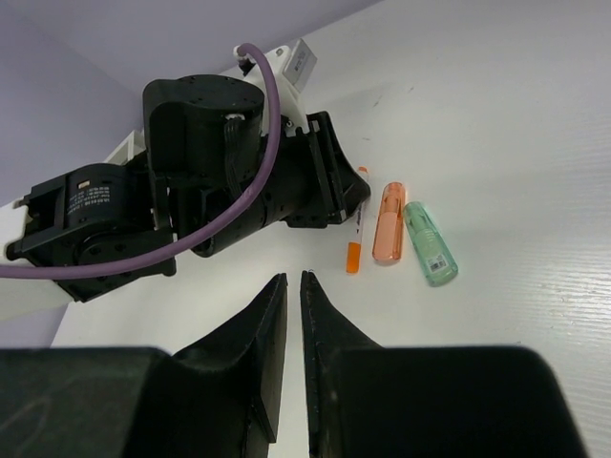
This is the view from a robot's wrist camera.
1. Hand placement for shoving the mint-green marker at (437, 264) toward the gripper: left or right side of it, from the camera's view? Answer in JSON.
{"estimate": "right"}
2. To tow the mint-green marker at (437, 264) closer to the centre of the photo, which side of it should the rope be tied to, right or left? Answer in JSON.
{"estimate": "left"}
